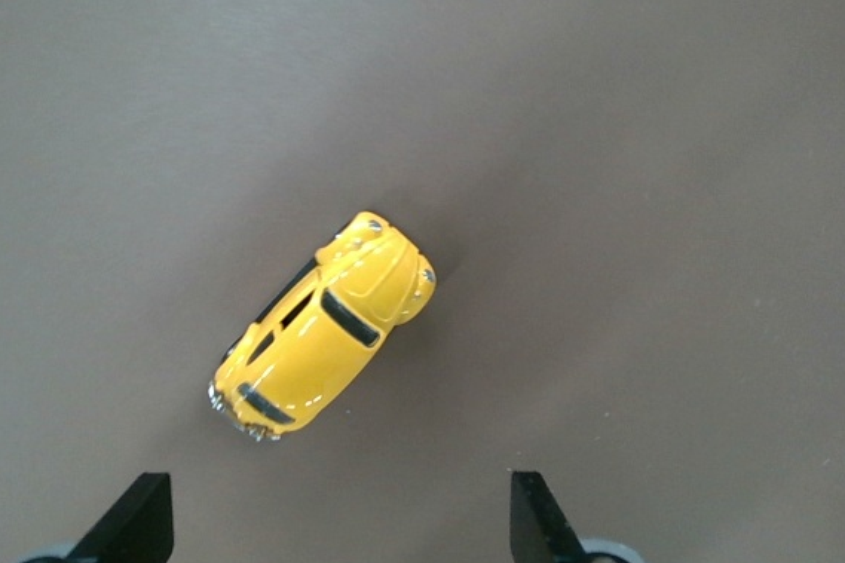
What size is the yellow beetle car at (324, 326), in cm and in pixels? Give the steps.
Physical span ≈ 10.7 cm
Endpoints: (233, 419), (410, 239)
Apparent span = sqrt((410 - 233)^2 + (419 - 239)^2) = 252 px
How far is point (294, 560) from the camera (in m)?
0.285
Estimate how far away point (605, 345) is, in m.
0.276
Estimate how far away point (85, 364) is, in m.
0.252
